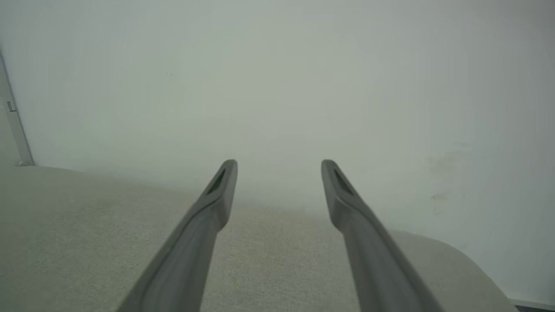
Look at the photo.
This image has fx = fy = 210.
pixel (319, 123) camera depth - 54 cm.
camera-to-wall at pixel (277, 86) distance - 53 cm.
camera-to-pixel (121, 257) distance - 28 cm.
pixel (423, 185) distance from viewpoint - 54 cm.
pixel (45, 118) camera distance - 71 cm.
distance the wall at pixel (277, 86) to pixel (423, 185) - 45 cm.
nearer to lens (pixel (383, 43) / pixel (446, 232)) - Pixel (383, 43).
